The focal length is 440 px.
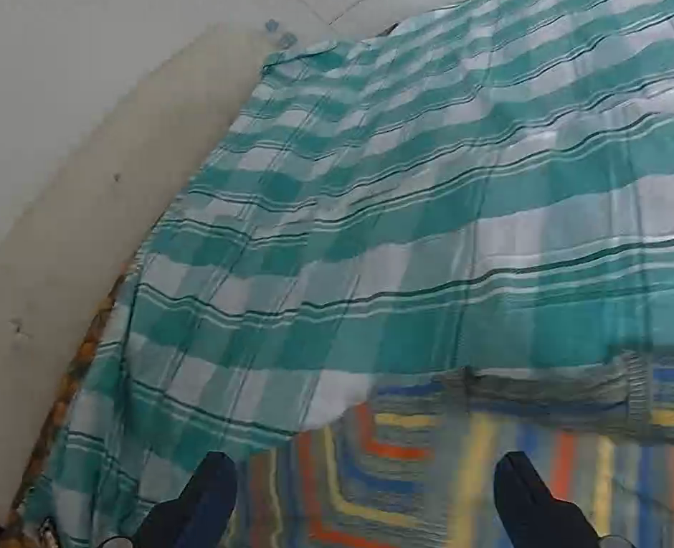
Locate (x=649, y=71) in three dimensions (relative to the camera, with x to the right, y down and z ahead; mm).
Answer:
(344, -250, 372)

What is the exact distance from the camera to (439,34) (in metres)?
0.986

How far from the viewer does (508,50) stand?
26.06 inches

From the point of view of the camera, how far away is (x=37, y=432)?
0.747 metres

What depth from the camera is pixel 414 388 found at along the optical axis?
37.1cm

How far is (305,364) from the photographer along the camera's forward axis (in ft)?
1.656

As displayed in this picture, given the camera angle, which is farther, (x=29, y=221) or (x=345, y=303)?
(x=29, y=221)

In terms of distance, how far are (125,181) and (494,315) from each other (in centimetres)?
96.9

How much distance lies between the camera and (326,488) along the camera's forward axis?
366 mm

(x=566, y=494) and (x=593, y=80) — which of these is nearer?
(x=566, y=494)

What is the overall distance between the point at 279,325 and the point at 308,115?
636 millimetres

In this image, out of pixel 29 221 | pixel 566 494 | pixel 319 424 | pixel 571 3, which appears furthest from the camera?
pixel 29 221

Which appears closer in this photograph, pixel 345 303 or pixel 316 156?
pixel 345 303

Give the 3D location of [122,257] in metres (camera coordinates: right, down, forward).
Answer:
(-0.501, -0.054, 0.952)

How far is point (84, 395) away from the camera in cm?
64.0

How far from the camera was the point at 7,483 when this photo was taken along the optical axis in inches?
26.55

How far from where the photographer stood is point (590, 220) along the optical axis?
328mm

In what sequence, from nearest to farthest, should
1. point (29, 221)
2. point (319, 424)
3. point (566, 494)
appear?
point (566, 494) < point (319, 424) < point (29, 221)

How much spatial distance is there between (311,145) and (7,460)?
3.134 feet

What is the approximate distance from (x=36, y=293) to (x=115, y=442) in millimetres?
441

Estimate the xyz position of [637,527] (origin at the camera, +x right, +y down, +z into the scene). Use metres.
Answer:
(0.164, 0.131, 0.169)

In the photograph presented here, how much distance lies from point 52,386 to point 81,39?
40.67 inches

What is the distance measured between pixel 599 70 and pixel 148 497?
86.7 centimetres
